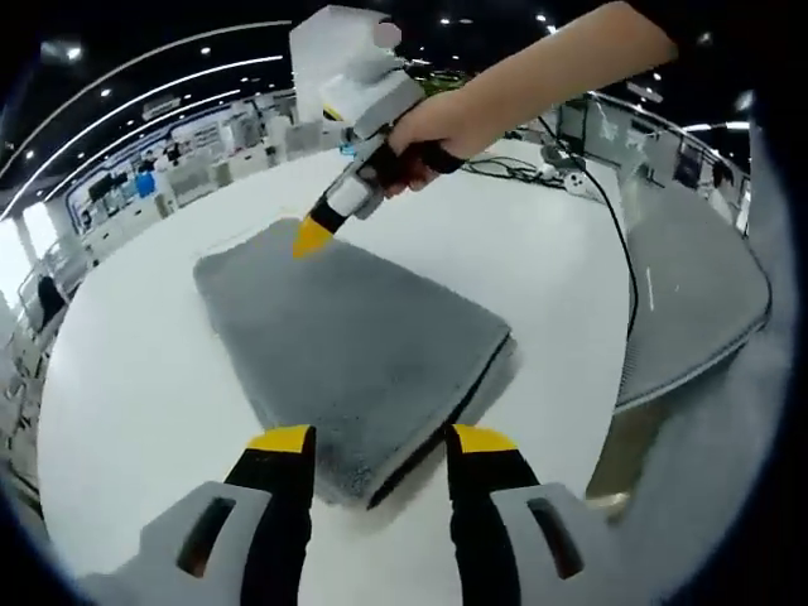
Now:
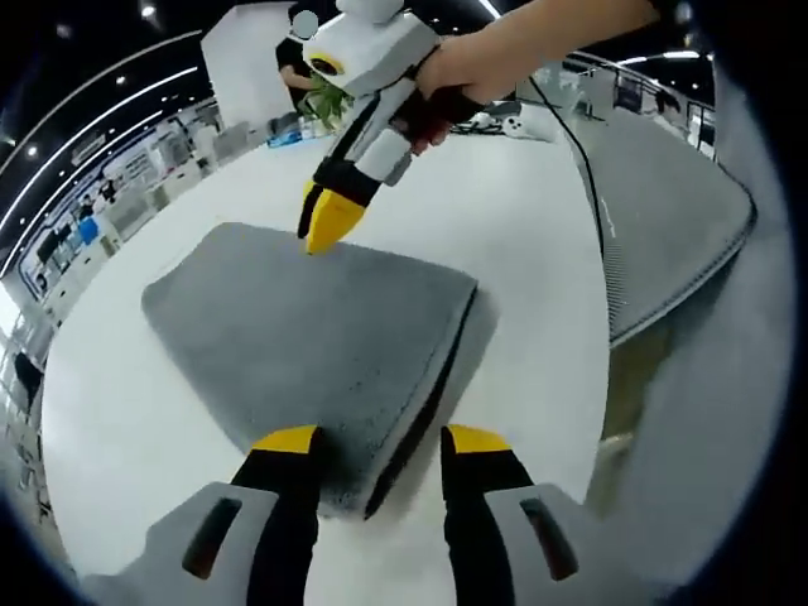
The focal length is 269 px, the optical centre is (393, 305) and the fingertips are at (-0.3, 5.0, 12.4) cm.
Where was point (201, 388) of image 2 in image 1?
[240, 363]
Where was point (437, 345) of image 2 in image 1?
[461, 377]
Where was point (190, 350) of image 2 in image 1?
[235, 326]
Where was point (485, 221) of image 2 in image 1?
[530, 273]
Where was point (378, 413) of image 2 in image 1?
[399, 425]
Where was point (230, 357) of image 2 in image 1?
[277, 344]
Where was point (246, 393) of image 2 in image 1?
[282, 377]
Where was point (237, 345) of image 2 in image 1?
[281, 333]
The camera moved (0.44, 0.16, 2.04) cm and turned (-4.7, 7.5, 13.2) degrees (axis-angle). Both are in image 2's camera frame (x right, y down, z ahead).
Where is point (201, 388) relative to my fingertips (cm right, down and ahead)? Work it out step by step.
Match in image 1: (240, 363)
Lens distortion: too large to triangulate
Depth by eye: about 15.2 cm
Right of the camera: about -14.0 cm
Down from the camera: about 6.0 cm
Offset = (right, down, depth) - fingertips = (-14.0, 6.0, 15.2) - (-0.3, 5.0, 12.4) = (-13.7, 1.0, 2.8) cm
Is that point where the fingertips would close? no
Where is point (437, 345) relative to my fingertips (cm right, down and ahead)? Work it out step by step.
Match in image 1: (461, 377)
Lens distortion: small
Corrected for the turn = (461, 377) rotated by (4.7, -7.5, -13.2) degrees = (435, 340)
Parallax in y = 340 - 345 = -5 px, too small to triangulate
Depth by eye: about 15.1 cm
Right of the camera = (x - centre x) * depth / focal length = (437 - 393) * 15.1 / 269 = 2.5 cm
Down from the camera = (y - centre y) * depth / focal length = (345 - 305) * 15.1 / 269 = 2.2 cm
Offset = (right, down, depth) - fingertips = (2.5, 2.2, 15.1) - (-0.3, 5.0, 12.4) = (2.8, -2.8, 2.7) cm
Is that point where the fingertips would close? no
